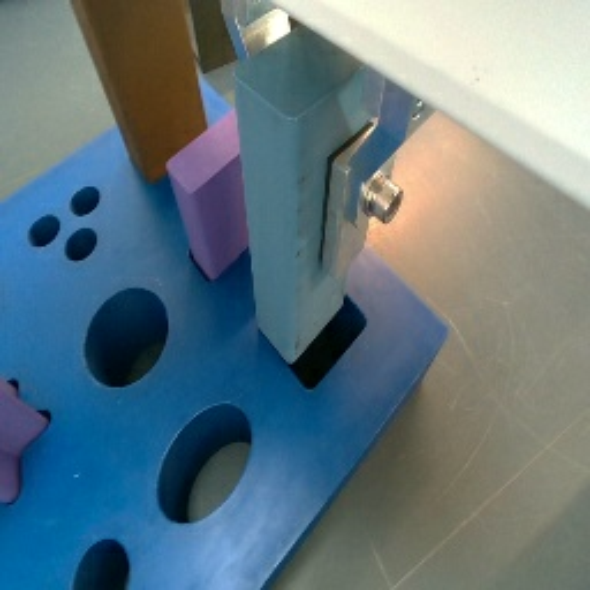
Input: Tell which is farther away: the point at x=307, y=247 or the point at x=471, y=316.
Output: The point at x=471, y=316.
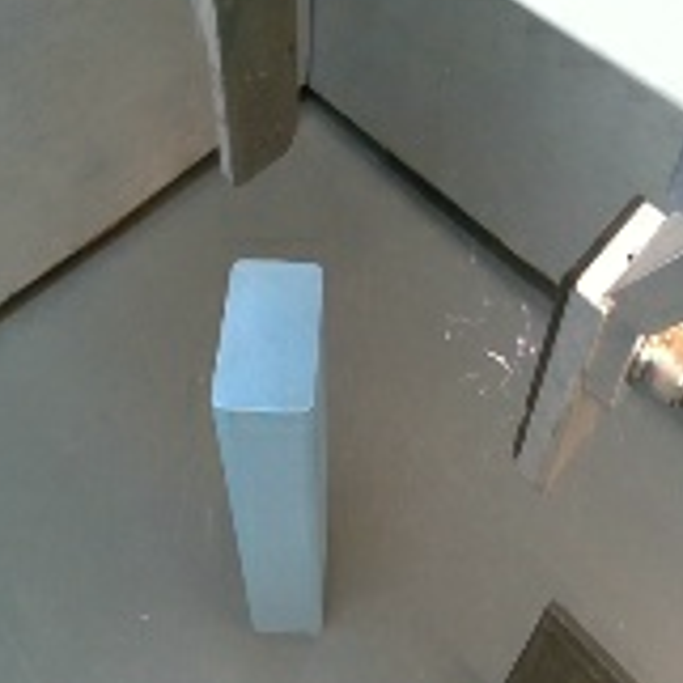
Input: Tell which is farther away: the bar at pixel x=269, y=443 or the point at x=14, y=625.
Output: The point at x=14, y=625.
